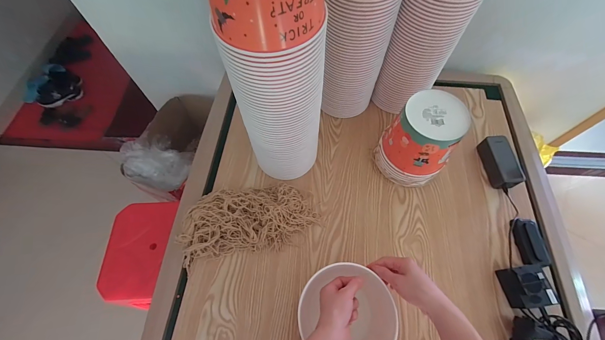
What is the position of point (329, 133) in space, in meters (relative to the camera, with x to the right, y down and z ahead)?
(0.076, -0.104, 0.747)

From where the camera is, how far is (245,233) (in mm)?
588

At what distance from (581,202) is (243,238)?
2090 mm

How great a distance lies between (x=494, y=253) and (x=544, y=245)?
0.120 m

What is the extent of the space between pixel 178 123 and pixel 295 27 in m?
0.973

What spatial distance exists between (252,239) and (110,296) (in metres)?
0.507

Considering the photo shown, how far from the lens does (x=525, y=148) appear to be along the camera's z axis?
0.729 metres

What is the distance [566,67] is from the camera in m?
1.111

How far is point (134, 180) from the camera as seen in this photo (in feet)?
3.055

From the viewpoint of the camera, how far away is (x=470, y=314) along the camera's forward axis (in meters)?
0.551

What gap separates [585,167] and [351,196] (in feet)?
5.985

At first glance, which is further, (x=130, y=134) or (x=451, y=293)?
(x=130, y=134)

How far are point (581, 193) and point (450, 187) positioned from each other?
1.611m

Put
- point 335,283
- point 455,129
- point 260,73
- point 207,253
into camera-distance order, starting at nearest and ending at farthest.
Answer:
point 260,73
point 335,283
point 455,129
point 207,253

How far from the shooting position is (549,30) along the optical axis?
1.115m

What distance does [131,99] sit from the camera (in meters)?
1.703

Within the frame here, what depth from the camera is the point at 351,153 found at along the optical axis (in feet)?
2.357

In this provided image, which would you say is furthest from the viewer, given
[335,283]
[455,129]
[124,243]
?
[124,243]

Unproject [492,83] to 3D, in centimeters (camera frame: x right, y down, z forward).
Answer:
(60.3, -27.5, 83.2)

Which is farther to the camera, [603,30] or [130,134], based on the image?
[130,134]

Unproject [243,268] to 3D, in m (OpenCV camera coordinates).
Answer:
(-0.133, 0.222, 0.593)

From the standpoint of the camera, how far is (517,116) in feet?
2.520

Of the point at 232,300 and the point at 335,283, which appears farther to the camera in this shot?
the point at 232,300
